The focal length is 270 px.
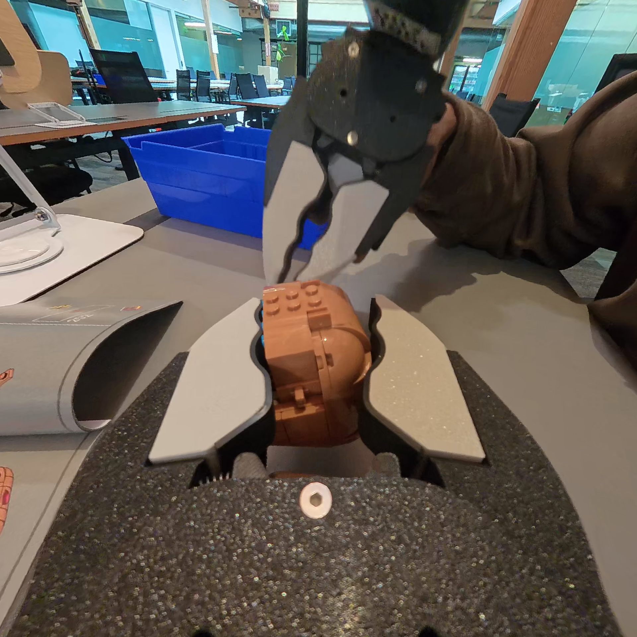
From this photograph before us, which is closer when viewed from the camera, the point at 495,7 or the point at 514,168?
the point at 514,168

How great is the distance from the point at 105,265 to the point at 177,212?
0.464ft

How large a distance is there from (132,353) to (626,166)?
0.449 m

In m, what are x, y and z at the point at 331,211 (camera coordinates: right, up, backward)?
(0.008, 0.065, -0.162)

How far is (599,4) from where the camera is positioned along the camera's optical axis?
111.46 inches

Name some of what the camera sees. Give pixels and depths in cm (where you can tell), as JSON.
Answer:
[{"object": "rounded tan-brown plastic lego assembly", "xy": [310, 358], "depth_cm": 8.9}, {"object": "blue plastic bin", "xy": [203, 179], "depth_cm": 34.3}, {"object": "curled grey instruction booklet", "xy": [86, 362]}]

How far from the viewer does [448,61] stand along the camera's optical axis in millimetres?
4647

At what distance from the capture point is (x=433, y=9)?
3.76 inches

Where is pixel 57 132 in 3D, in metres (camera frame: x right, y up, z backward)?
(-1.217, 0.870, -1.248)

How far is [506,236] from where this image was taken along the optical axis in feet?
1.072

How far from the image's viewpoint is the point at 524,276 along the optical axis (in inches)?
13.73

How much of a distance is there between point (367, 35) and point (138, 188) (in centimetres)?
53.0

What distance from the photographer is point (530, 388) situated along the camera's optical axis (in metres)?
0.215

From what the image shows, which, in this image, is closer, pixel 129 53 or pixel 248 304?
pixel 248 304

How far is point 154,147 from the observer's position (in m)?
0.335

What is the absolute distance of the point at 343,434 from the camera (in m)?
0.099

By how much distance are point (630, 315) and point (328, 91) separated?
0.315 m

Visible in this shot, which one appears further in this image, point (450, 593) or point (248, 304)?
point (248, 304)
